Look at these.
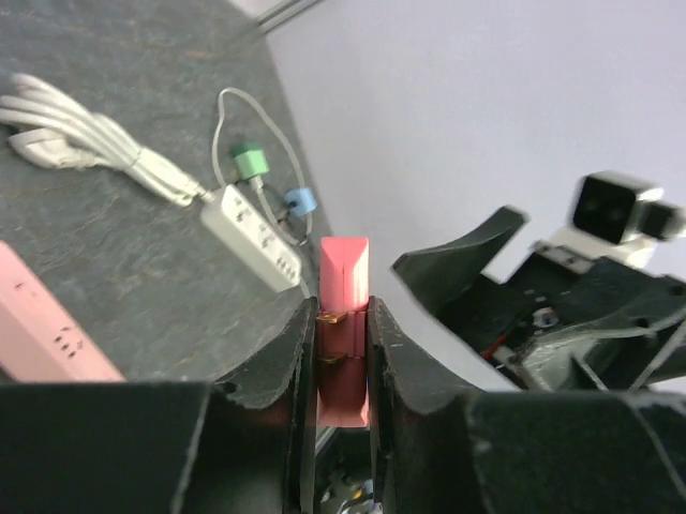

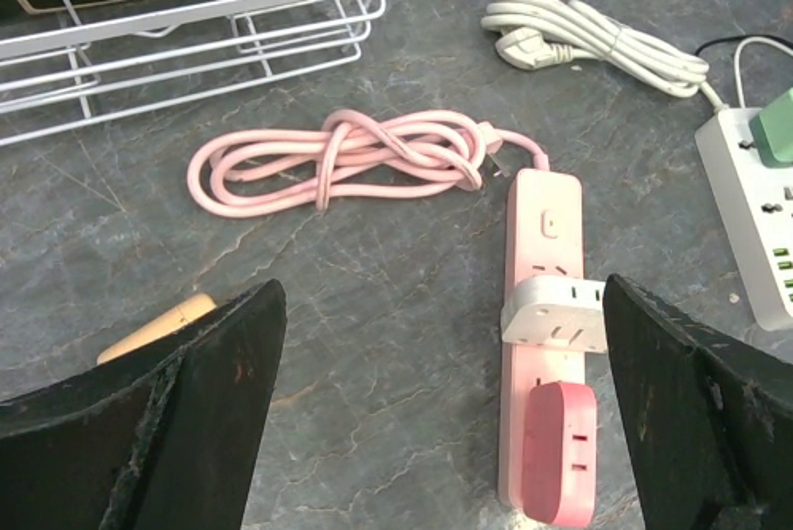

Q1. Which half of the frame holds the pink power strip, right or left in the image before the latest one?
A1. left

